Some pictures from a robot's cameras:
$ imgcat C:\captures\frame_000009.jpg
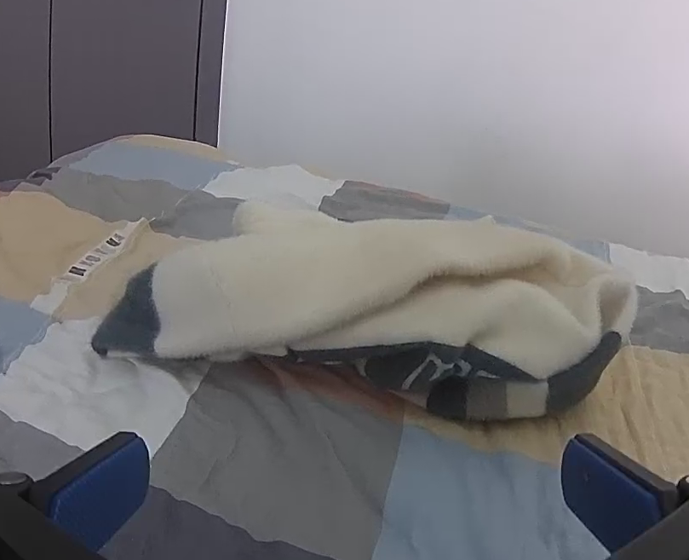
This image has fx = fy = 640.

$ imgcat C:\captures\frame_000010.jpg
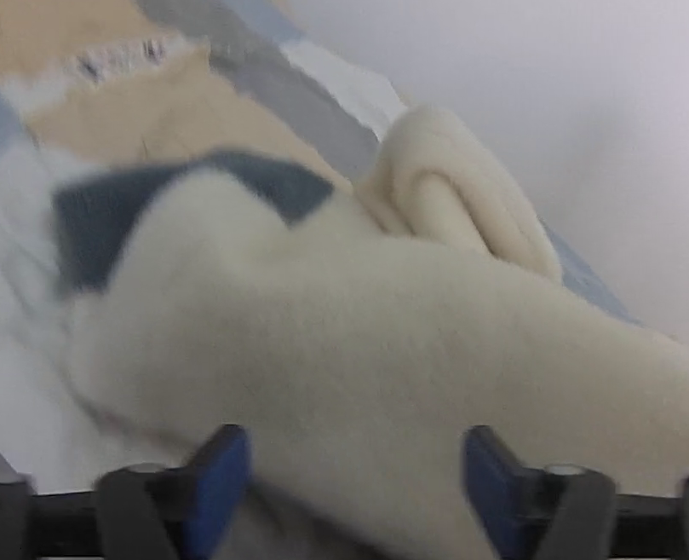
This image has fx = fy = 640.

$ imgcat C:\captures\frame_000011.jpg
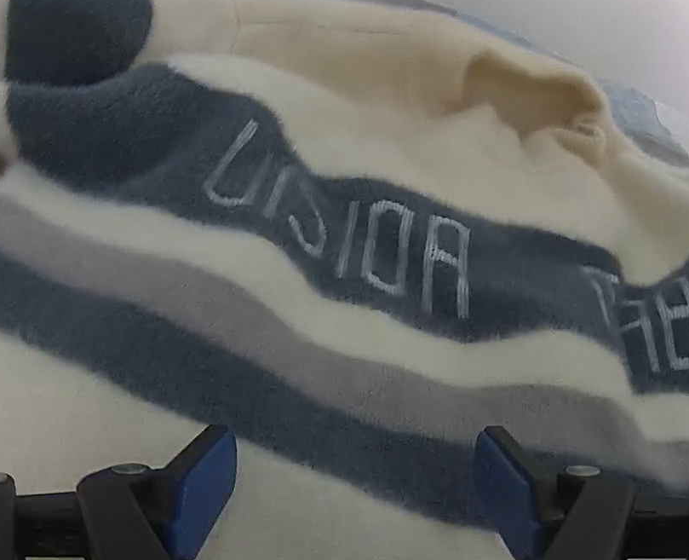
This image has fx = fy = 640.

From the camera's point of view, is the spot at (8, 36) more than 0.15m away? yes
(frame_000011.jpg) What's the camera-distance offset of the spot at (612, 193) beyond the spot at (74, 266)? 0.191m
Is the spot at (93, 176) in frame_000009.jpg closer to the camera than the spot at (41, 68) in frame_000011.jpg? no
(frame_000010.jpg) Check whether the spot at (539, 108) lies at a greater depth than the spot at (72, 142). yes
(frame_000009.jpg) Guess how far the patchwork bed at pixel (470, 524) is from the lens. 0.468m
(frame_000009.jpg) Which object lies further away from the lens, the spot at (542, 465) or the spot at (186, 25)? the spot at (186, 25)
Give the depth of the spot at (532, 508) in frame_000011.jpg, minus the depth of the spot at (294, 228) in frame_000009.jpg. -0.542m
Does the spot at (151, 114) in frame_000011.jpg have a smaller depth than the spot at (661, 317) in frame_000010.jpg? yes
